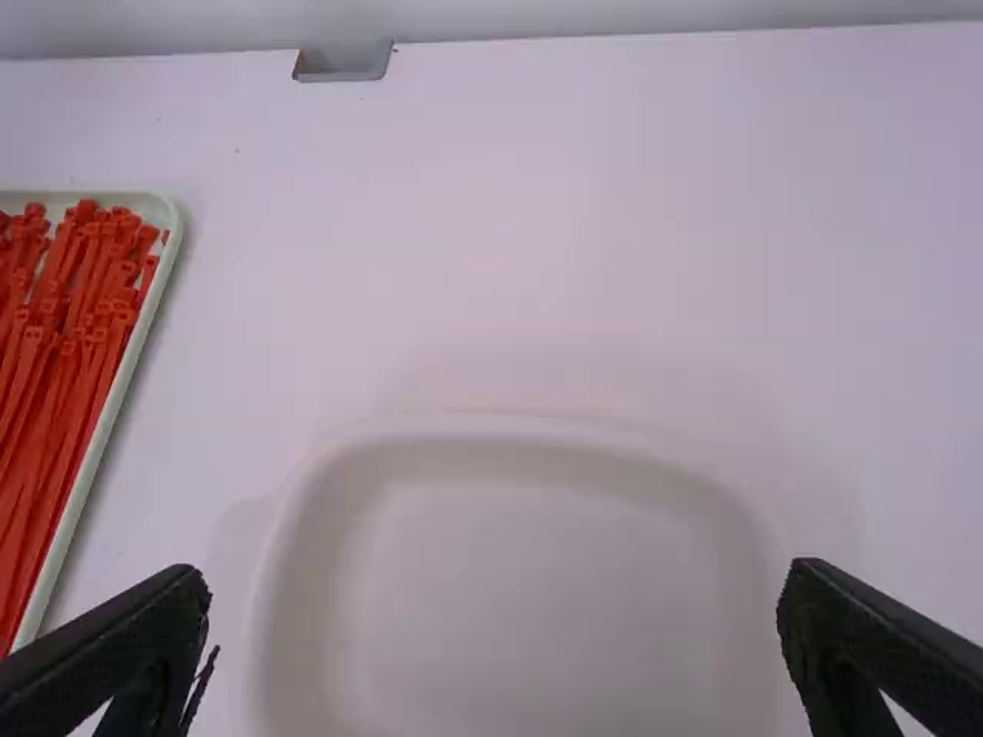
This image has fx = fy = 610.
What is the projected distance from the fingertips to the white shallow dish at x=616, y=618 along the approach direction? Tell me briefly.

Still 9.9 centimeters.

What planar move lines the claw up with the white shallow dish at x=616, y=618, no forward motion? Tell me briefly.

Move 4.7 centimeters to the right and 11.4 centimeters down.

